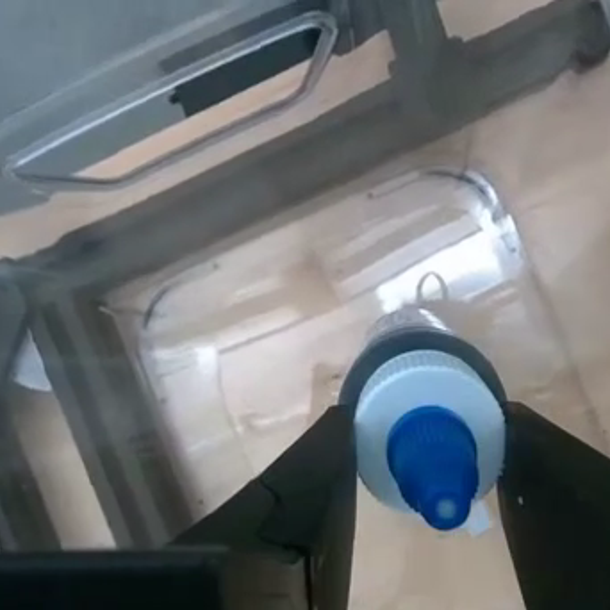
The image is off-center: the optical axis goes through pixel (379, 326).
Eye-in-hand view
### Write the position of the white collar relative to the camera as x, y, z, in m, using the axes x right, y down, z forward.
(-0.002, 0.018, 0.095)

